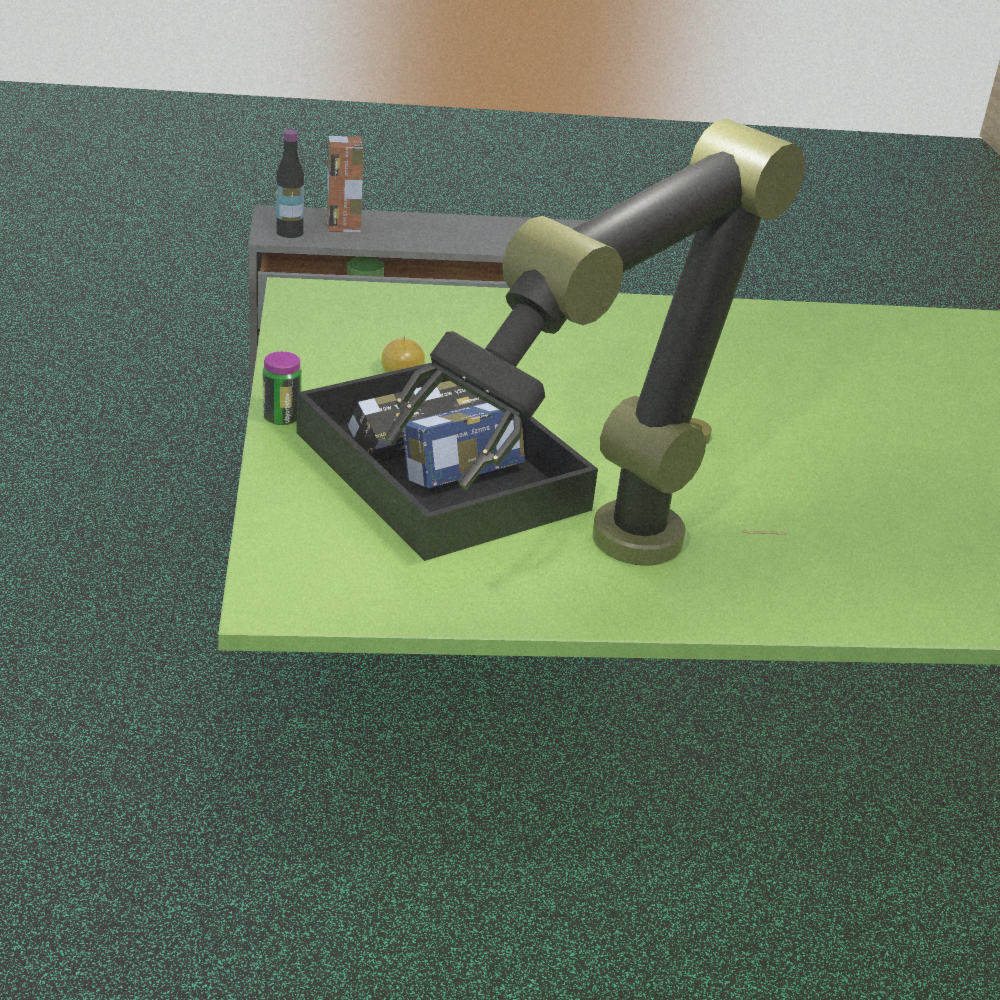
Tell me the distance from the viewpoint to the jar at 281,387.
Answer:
2.35 metres
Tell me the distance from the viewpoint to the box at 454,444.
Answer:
2.24 metres
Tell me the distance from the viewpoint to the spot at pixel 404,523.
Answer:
2.13 metres
